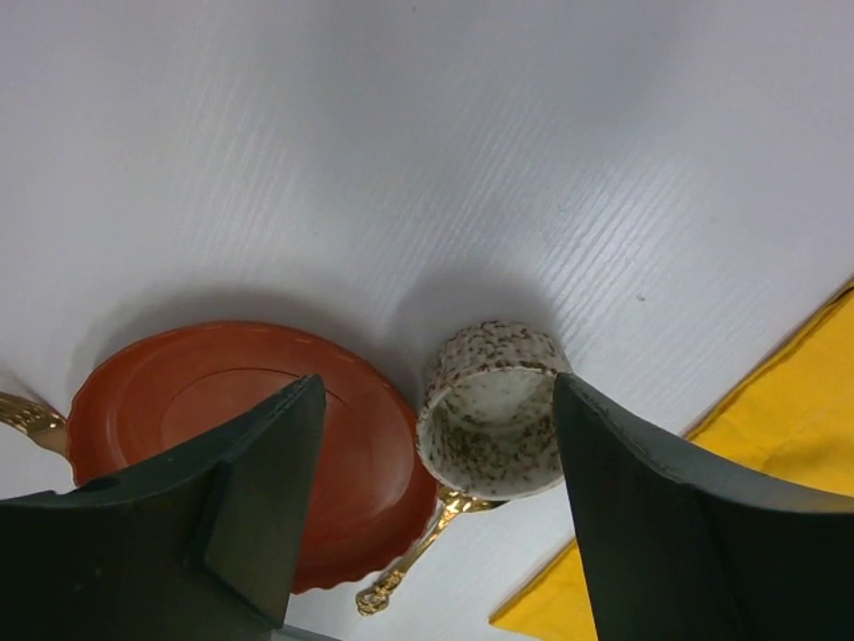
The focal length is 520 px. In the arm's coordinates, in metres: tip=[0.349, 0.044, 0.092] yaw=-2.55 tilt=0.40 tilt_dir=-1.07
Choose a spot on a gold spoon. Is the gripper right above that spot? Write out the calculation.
Gold spoon: pixel (371, 600)
Going straight down, the gripper lands at: (432, 286)
Offset right in the picture ≈ -0.042 m
Offset up in the picture ≈ -0.218 m
Picture right, in the arm's axes = (cos(yaw), sin(yaw)) = (cos(-2.55), sin(-2.55)) = (-0.830, -0.558)
Picture up, in the arm's axes = (-sin(yaw), cos(yaw)) = (0.558, -0.830)
Move = offset right * picture right + offset up * picture up = -0.042 * (-0.830, -0.558) + (-0.218) * (0.558, -0.830) = (-0.087, 0.204) m
New position = tip + move = (0.349, 0.044) + (-0.087, 0.204) = (0.262, 0.248) m
Length of the move = sqrt((-0.087)^2 + 0.204^2) = 0.222 m
Lined up (within 0.02 m)? 0.222 >= 0.02, so no
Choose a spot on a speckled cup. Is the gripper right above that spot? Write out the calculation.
Speckled cup: pixel (487, 444)
Going straight down, the gripper lands at: (432, 286)
Offset right in the picture ≈ 0.024 m
Offset up in the picture ≈ -0.077 m
Picture right, in the arm's axes = (cos(yaw), sin(yaw)) = (cos(-2.55), sin(-2.55)) = (-0.830, -0.558)
Picture up, in the arm's axes = (-sin(yaw), cos(yaw)) = (0.558, -0.830)
Move = offset right * picture right + offset up * picture up = 0.024 * (-0.830, -0.558) + (-0.077) * (0.558, -0.830) = (-0.063, 0.051) m
New position = tip + move = (0.349, 0.044) + (-0.063, 0.051) = (0.286, 0.095) m
Length of the move = sqrt((-0.063)^2 + 0.051^2) = 0.081 m
Lined up (within 0.02 m)? 0.081 >= 0.02, so no
